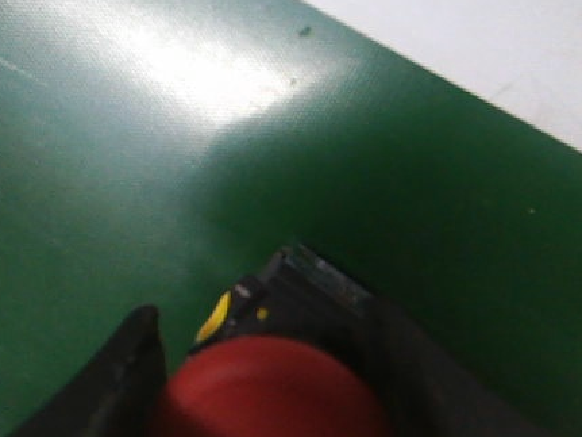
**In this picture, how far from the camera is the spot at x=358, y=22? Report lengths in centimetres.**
About 23.5 centimetres.

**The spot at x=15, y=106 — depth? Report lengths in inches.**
About 6.6 inches.

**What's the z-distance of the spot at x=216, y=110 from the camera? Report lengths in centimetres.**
About 16.7 centimetres.

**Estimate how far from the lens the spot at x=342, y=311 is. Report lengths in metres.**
About 0.115 metres.

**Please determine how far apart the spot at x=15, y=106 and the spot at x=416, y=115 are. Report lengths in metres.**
About 0.103 metres.

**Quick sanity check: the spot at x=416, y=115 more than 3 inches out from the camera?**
Yes.

